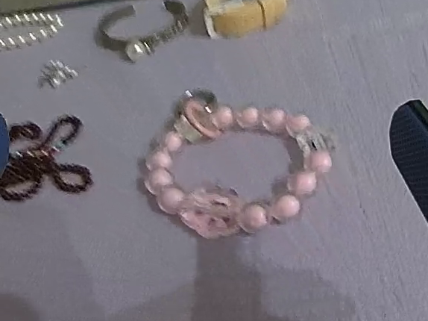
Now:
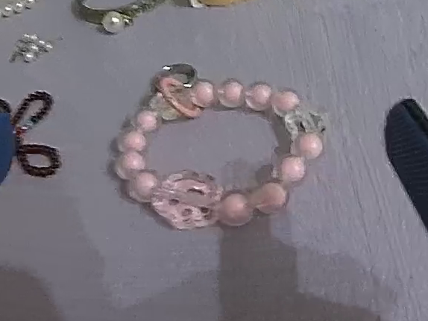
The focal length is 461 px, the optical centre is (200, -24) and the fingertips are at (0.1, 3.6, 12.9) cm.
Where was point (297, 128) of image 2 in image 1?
[309, 147]
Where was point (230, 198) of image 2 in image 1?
[250, 209]
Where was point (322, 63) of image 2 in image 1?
[331, 88]
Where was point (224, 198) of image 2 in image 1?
[244, 209]
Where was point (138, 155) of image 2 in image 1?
[165, 172]
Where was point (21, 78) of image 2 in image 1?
[49, 103]
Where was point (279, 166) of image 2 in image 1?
[293, 180]
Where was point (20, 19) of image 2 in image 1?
[44, 47]
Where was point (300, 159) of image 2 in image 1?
[312, 174]
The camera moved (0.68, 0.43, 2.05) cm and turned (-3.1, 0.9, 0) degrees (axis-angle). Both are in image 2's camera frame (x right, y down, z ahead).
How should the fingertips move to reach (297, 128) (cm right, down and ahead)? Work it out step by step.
Same point in image 1: (309, 147)
Lens distortion: too large to triangulate
Depth: about 18.2 cm
Right of the camera: about 4.0 cm
Down from the camera: about 6.3 cm
From the fingertips = (right, down, depth) - fingertips = (4.0, 6.3, 18.2) - (0.1, 3.6, 12.9) = (3.9, 2.7, 5.3) cm
If I closed now, would that point be between the fingertips? no
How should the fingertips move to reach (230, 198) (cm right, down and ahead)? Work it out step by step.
Same point in image 1: (250, 209)
Lens distortion: too large to triangulate
Depth: about 14.8 cm
Right of the camera: about 1.1 cm
Down from the camera: about 7.8 cm
From the fingertips = (right, down, depth) - fingertips = (1.1, 7.8, 14.8) - (0.1, 3.6, 12.9) = (1.0, 4.2, 1.9) cm
If I closed now, would that point be between the fingertips? no
